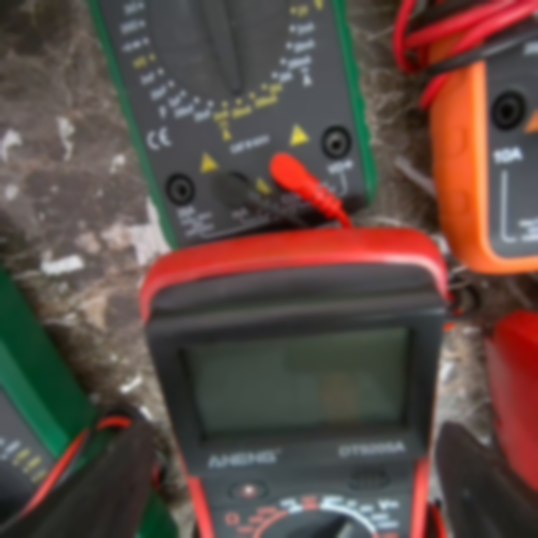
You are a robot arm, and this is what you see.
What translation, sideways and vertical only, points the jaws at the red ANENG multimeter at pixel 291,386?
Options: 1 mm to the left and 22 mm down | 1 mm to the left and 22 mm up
1 mm to the left and 22 mm up
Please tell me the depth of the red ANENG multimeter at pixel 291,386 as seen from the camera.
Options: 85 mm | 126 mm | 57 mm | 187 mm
85 mm
